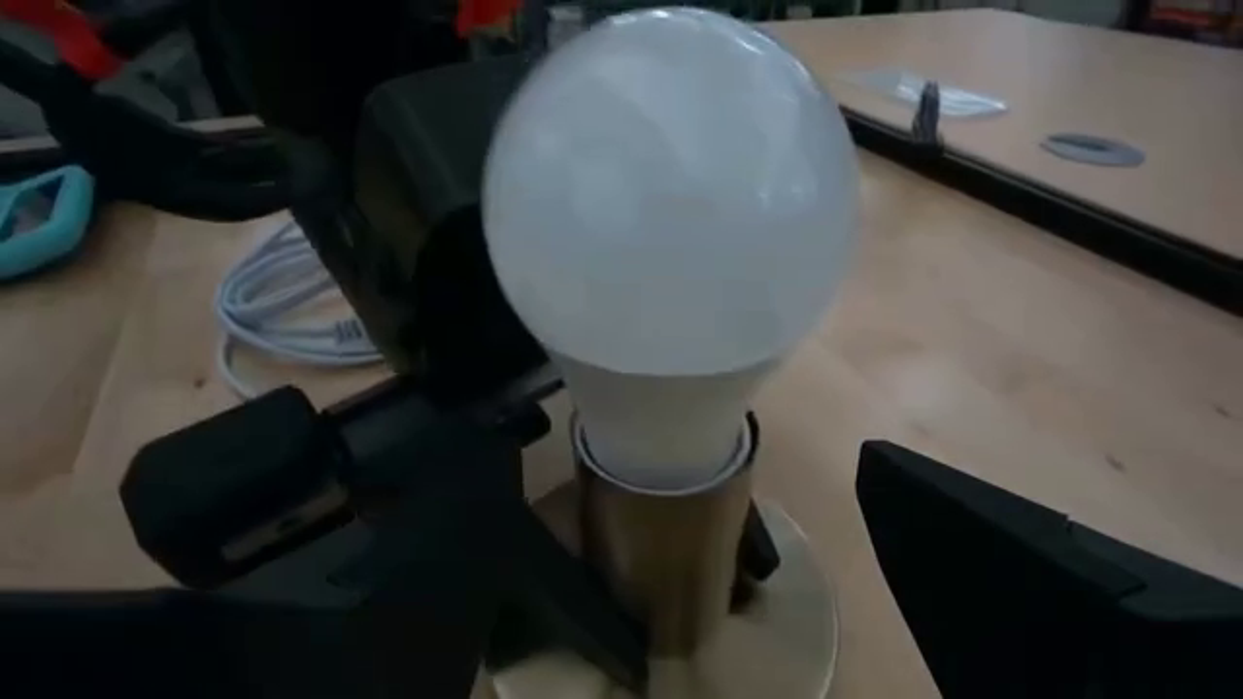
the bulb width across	5.7 cm
